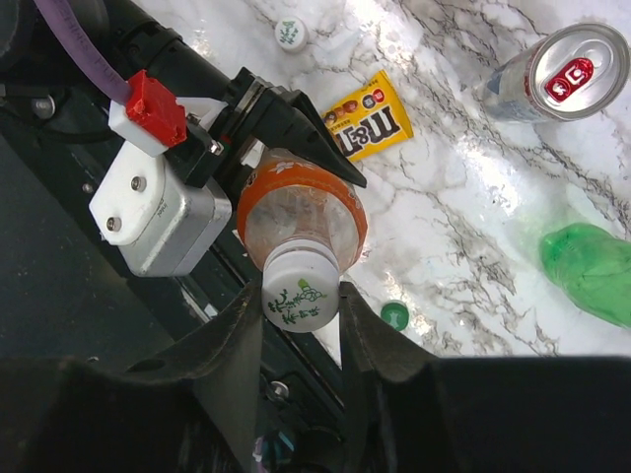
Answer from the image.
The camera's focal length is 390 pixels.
1. Which side of the gripper, from the camera's view, would a correct description put the green bottle at (586,261) on, left or right?
right
2. Supposing the image were spun a quarter turn four times, would the green bottle at (586,261) lie to the right or left of the white cap at (301,271)?
right
3. Suppose a depth sensor's output is colored so far things are bright and near things are dark. Which of the green bottle at (586,261) or the white cap at (301,271) shows up brighter?
the green bottle
4. Should a hand pushing the yellow candy packet at (369,120) toward the gripper rest on its right side, camera's view?
yes
